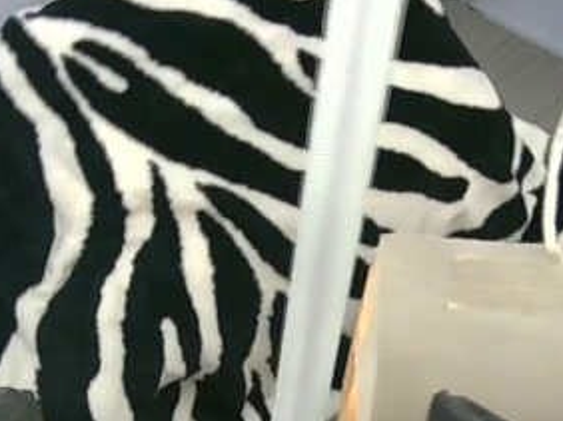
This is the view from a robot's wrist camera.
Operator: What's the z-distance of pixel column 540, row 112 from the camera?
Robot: 29.6 in
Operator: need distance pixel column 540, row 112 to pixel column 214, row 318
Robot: 16.9 in
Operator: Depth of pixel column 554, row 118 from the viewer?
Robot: 29.4 in
